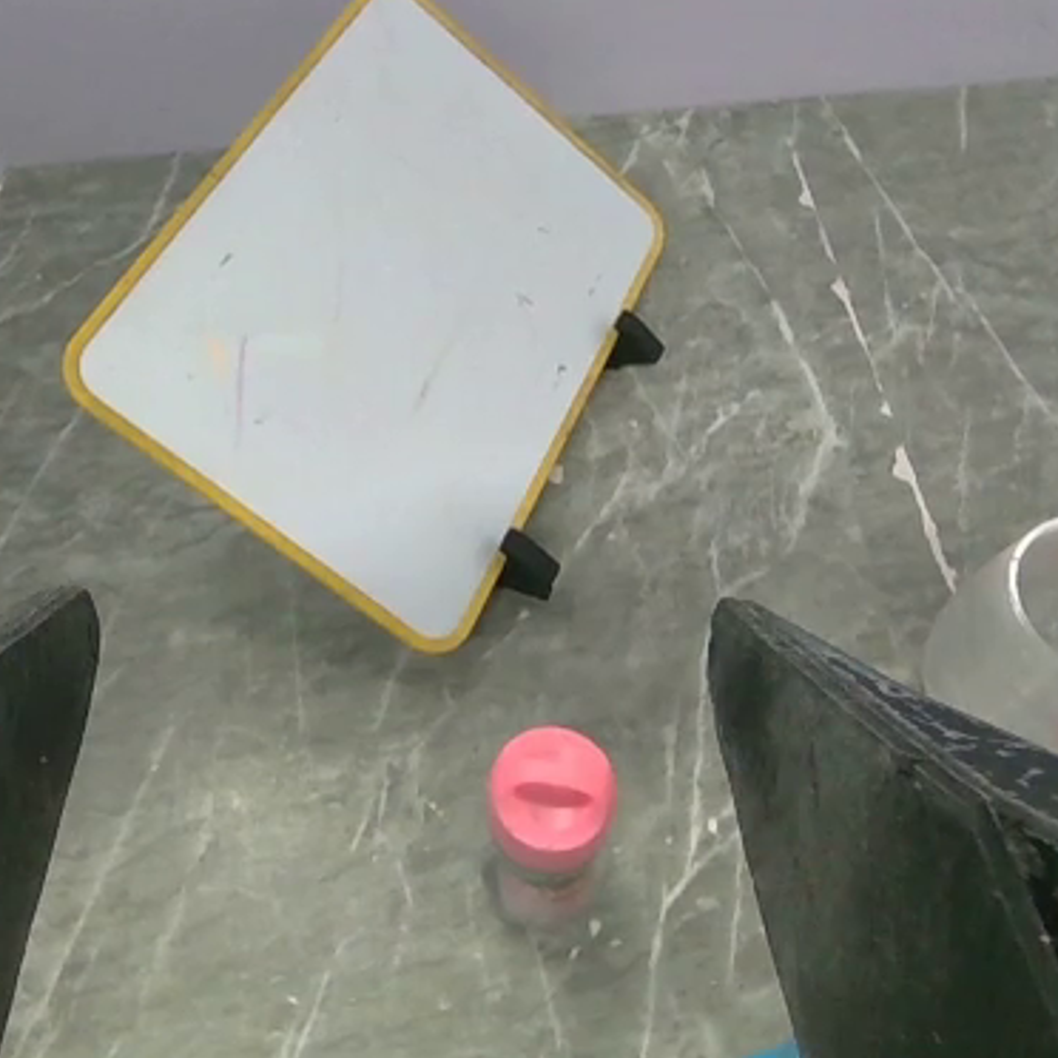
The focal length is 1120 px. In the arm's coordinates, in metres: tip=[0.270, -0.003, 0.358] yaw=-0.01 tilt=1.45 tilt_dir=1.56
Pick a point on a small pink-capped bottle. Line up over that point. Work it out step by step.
Small pink-capped bottle: at (556, 775)
Going straight down, the gripper lands at: (458, 1014)
Error right in the picture ≈ 0.033 m
Error up in the picture ≈ 0.051 m
Picture right, in the arm's axes = (cos(yaw), sin(yaw)) = (cos(-0.01), sin(-0.01)) = (1.000, -0.010)
Picture up, in the arm's axes = (-sin(yaw), cos(yaw)) = (0.010, 1.000)
Move = error right × picture right + error up × picture up = 0.033 × (1.000, -0.010) + 0.051 × (0.010, 1.000) = (0.034, 0.051) m
Goal = tip + move = (0.270, -0.003) + (0.034, 0.051) = (0.304, 0.048) m
Length of the move = √(0.034² + 0.051²) = 0.061 m
Lined up to begin with (within 0.02 m)? 0.061 ≥ 0.02, so no
